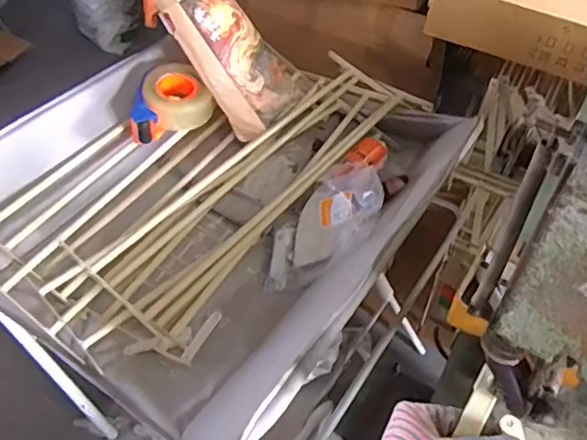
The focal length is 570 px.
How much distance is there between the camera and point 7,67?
8.334 ft

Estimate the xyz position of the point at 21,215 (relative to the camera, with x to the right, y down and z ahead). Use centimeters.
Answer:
(-44.5, -1.2, 97.5)

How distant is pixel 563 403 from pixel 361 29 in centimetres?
122.0

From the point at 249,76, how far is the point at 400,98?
1.103ft

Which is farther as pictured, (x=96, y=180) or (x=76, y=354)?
(x=96, y=180)

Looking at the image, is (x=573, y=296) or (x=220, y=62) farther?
(x=220, y=62)

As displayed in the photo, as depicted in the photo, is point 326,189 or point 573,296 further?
point 326,189

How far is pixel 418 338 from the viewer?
175.4cm

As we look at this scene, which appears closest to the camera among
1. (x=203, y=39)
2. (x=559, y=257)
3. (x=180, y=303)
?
(x=559, y=257)

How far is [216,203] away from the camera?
1035 millimetres

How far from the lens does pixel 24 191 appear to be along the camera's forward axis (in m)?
0.996

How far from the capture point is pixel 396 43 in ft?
4.343

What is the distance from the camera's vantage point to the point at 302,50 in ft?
5.084

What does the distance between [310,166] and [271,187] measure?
0.344 feet

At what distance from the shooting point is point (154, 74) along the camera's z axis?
1.075 meters

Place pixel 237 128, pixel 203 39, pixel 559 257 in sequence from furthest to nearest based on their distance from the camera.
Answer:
pixel 237 128, pixel 203 39, pixel 559 257

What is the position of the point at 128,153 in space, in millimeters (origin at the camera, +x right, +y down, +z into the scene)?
(-298, -126, 1056)

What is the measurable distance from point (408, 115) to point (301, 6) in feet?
1.693

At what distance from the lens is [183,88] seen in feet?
3.606

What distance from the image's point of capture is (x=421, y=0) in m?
1.313

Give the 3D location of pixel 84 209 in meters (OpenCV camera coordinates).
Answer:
(-0.357, -0.023, 1.012)

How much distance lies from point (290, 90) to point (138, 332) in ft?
1.756

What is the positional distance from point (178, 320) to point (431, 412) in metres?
0.523
